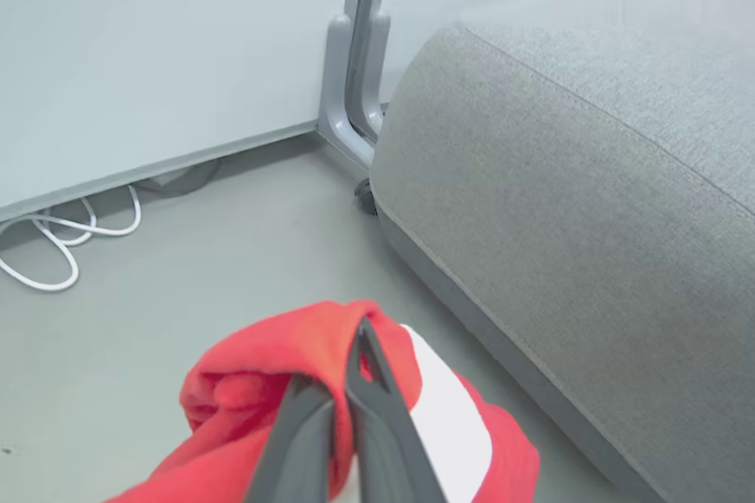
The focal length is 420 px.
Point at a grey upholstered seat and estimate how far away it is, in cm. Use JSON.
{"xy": [641, 187], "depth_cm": 30.9}
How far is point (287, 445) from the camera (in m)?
0.07
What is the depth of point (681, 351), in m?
0.31
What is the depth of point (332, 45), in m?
0.64
